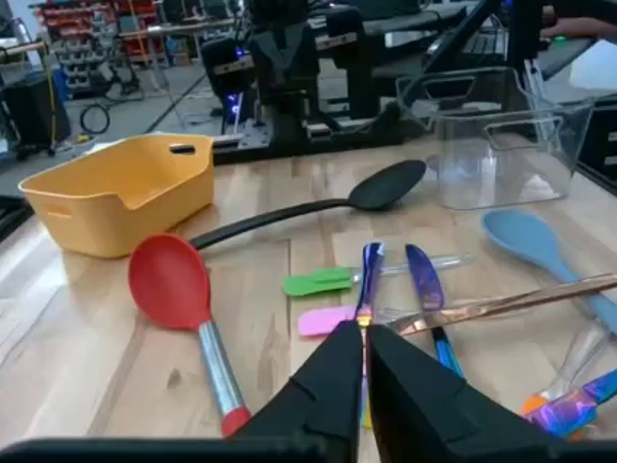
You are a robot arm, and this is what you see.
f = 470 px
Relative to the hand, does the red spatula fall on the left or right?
left

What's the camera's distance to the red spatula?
13.8 inches

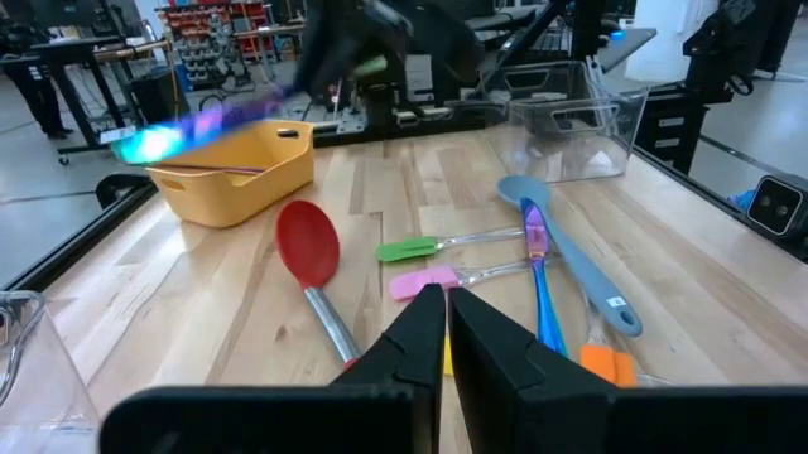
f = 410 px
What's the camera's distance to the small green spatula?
13.9 inches

